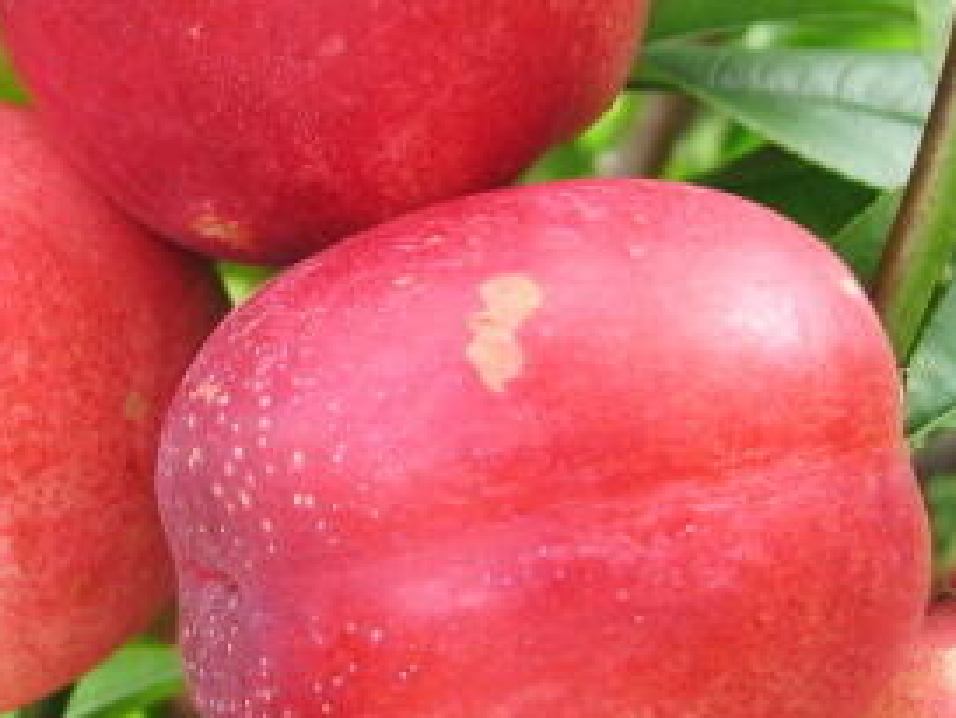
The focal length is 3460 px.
<question>How far is the nectarine seen at column 548, row 520 from where the picture was taken?
A) 61.8 cm B) 29.7 cm</question>
<answer>B)</answer>
